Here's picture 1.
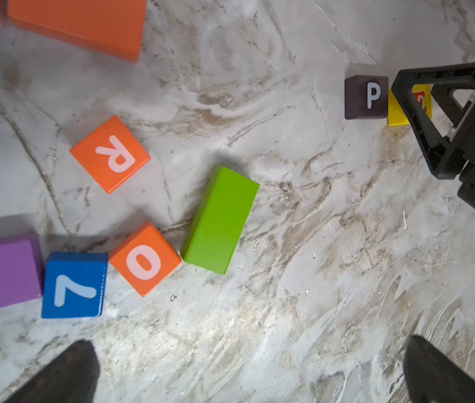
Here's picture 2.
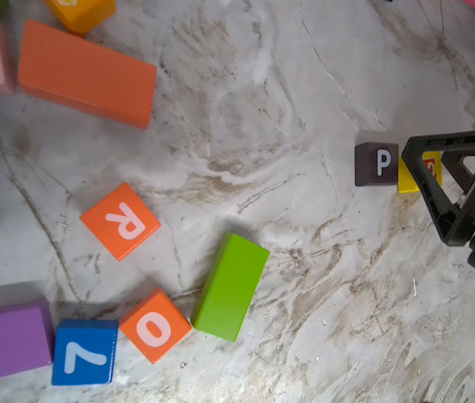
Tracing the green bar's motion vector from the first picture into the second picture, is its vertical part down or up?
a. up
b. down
b
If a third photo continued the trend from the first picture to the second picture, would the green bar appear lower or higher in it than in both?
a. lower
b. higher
a
